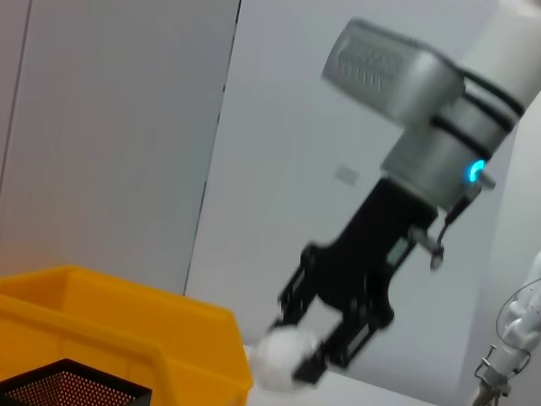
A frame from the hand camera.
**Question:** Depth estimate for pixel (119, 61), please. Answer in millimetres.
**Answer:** The camera is 667 mm from pixel (119, 61).

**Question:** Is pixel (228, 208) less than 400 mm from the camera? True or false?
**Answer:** False

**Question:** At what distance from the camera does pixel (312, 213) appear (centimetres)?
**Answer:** I'd estimate 90.0 cm.

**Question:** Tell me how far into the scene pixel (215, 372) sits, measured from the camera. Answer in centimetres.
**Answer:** Pixel (215, 372) sits about 61.0 cm away.

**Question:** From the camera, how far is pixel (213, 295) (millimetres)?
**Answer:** Around 943 mm.

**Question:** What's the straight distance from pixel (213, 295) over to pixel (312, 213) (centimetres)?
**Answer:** My estimate is 19.0 cm.

